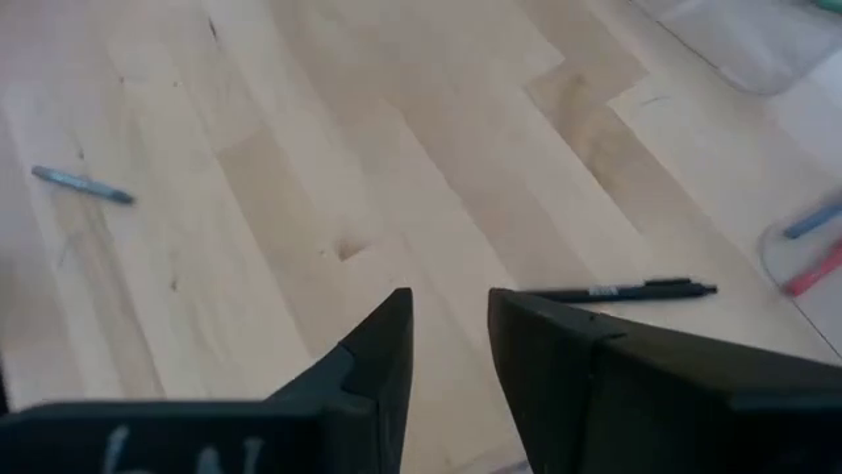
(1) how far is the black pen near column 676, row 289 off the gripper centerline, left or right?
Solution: 15.4 cm to the right
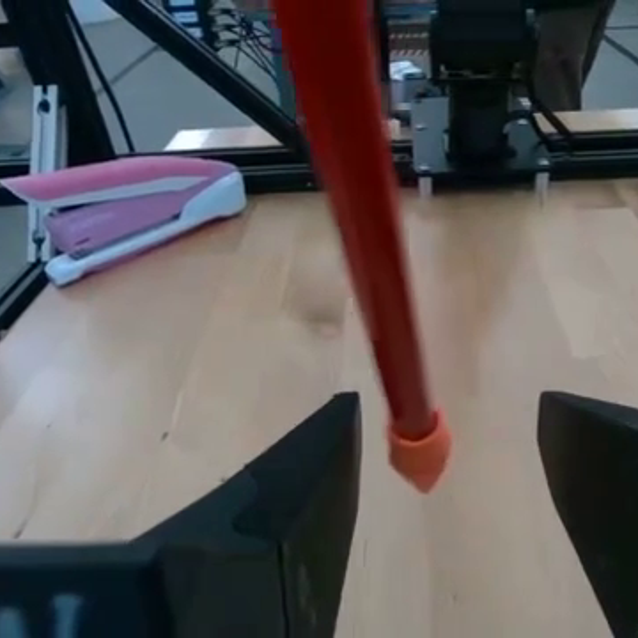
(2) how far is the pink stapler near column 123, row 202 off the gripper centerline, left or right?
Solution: 22.8 cm to the left
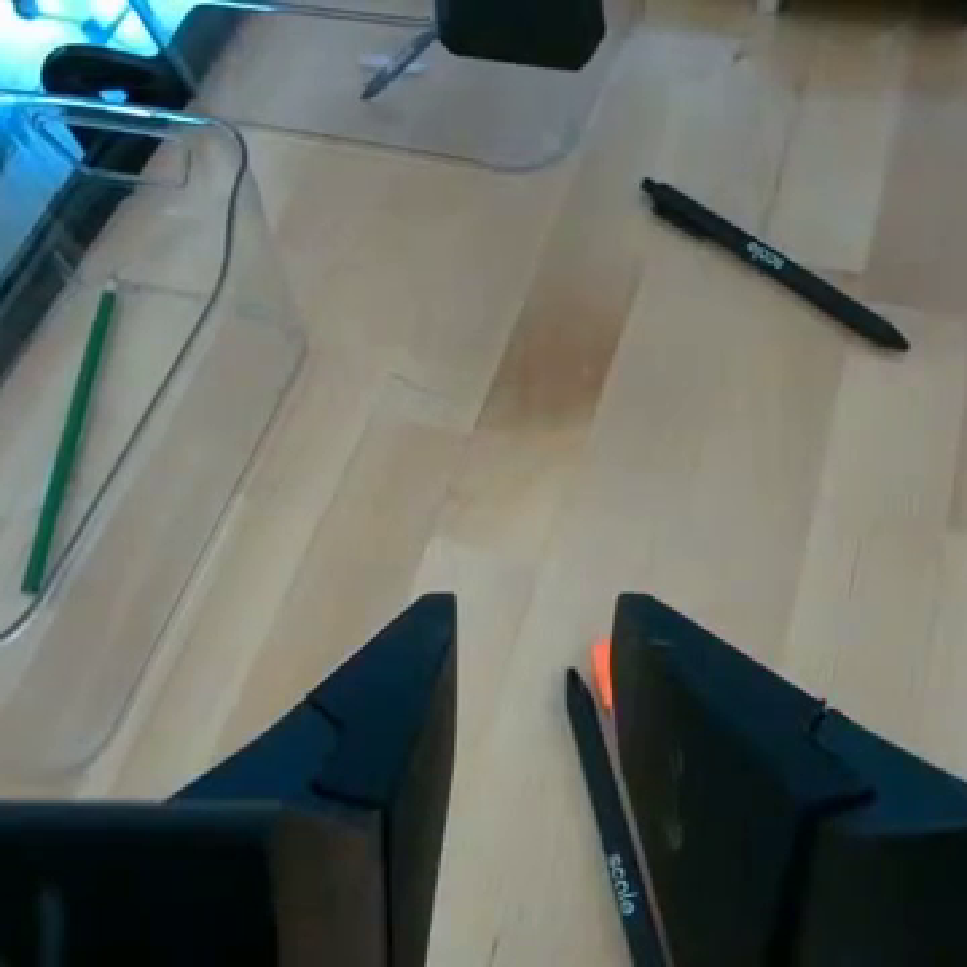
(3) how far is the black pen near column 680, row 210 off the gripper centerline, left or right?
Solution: 9.2 cm to the right
